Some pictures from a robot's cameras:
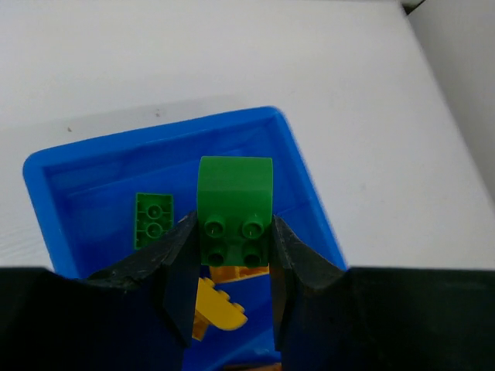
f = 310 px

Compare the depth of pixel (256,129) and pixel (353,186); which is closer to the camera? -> Pixel (256,129)
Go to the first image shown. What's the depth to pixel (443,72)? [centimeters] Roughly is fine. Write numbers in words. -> Fifty-nine centimetres
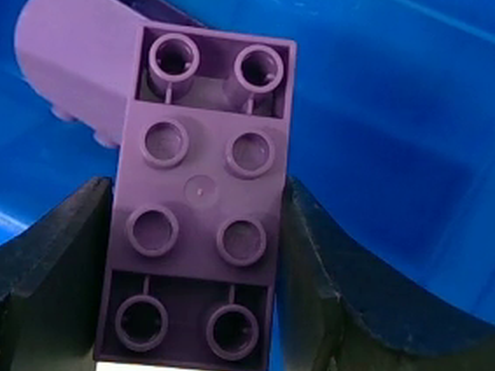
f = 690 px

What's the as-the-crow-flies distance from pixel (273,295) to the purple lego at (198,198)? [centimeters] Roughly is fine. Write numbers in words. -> Two centimetres
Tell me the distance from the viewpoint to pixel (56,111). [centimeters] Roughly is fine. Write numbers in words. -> Twenty-one centimetres
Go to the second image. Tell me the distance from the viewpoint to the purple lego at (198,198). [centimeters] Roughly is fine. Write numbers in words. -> Thirteen centimetres
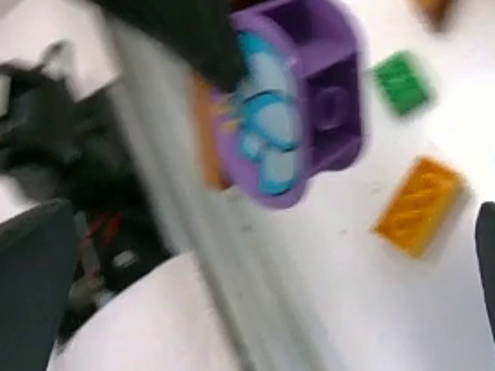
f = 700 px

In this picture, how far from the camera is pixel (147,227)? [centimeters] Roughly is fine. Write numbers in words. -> Fifty-nine centimetres
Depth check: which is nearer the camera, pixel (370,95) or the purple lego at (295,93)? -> The purple lego at (295,93)
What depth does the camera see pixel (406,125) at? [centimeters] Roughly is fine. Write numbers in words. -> Fifty-one centimetres
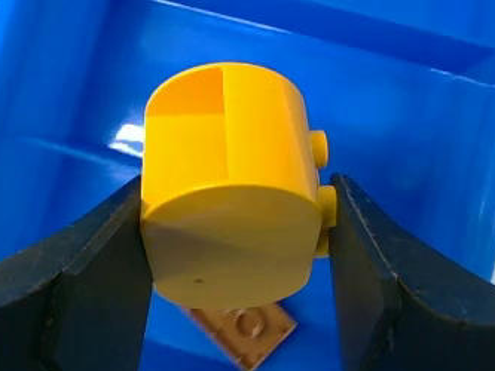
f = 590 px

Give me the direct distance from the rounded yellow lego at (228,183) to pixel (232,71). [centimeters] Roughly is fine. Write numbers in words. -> Three centimetres
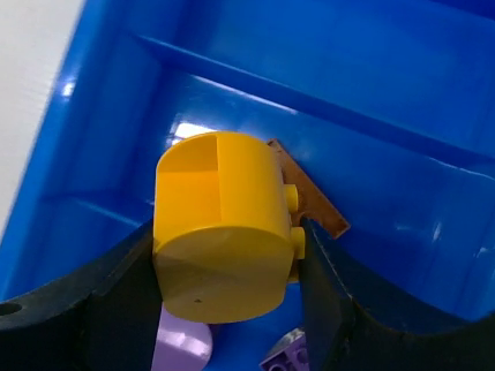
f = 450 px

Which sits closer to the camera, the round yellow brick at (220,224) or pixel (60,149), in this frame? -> The round yellow brick at (220,224)
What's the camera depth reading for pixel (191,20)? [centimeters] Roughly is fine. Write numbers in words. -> Twenty-six centimetres
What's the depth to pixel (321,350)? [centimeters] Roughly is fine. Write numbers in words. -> Ten centimetres
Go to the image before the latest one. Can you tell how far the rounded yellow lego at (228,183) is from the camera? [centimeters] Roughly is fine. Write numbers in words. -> Eleven centimetres
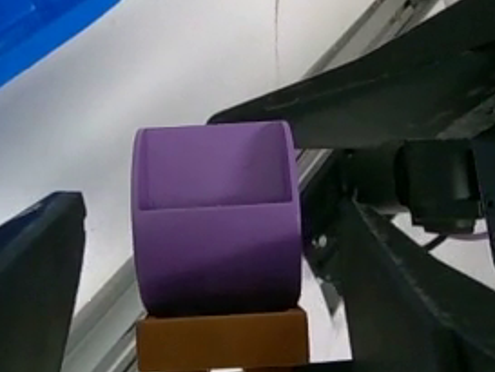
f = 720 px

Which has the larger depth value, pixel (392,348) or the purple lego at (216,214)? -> The purple lego at (216,214)
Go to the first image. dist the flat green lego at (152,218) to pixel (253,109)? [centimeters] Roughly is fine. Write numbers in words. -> Thirteen centimetres
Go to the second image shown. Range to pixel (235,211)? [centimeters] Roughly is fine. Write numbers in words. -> Thirteen centimetres
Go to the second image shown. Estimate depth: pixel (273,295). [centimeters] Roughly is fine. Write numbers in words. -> Thirteen centimetres
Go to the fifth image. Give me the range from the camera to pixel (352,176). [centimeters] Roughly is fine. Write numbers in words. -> Twenty-five centimetres
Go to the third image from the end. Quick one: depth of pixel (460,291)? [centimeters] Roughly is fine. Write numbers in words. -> Eight centimetres
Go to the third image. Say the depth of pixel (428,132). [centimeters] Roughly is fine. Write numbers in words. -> Fifty centimetres
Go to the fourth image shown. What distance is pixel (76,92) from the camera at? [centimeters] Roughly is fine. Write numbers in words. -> Twenty-eight centimetres
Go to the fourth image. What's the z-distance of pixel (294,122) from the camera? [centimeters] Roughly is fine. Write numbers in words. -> Thirteen centimetres
